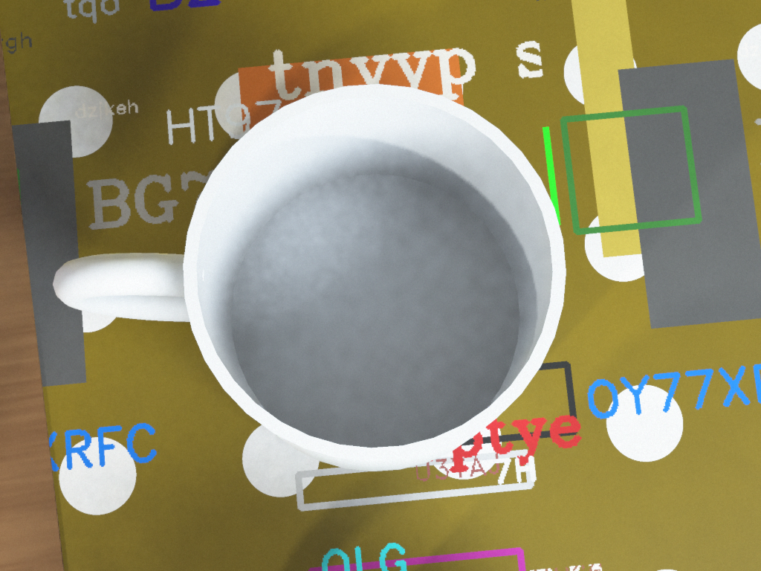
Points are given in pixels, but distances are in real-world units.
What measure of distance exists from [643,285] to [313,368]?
9.6 centimetres

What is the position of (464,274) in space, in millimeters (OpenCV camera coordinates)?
(23, -3, 386)

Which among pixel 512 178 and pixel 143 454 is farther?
pixel 143 454

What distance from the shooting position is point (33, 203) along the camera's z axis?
393 millimetres

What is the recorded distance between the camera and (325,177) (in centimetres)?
38.3

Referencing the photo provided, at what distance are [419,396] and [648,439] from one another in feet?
0.212

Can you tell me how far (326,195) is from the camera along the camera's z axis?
38.9cm

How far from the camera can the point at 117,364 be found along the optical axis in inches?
15.17

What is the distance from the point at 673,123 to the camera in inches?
15.62

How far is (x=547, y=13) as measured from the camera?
15.83 inches

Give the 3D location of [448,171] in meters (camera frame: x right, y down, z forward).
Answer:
(0.018, -0.030, 0.366)

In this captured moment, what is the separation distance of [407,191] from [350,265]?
2.7 cm

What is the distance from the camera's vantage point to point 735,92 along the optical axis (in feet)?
1.307

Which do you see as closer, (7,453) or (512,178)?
(512,178)

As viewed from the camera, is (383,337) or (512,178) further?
(383,337)

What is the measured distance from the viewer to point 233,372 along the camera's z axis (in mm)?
337

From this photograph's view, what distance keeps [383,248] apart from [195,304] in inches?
3.52
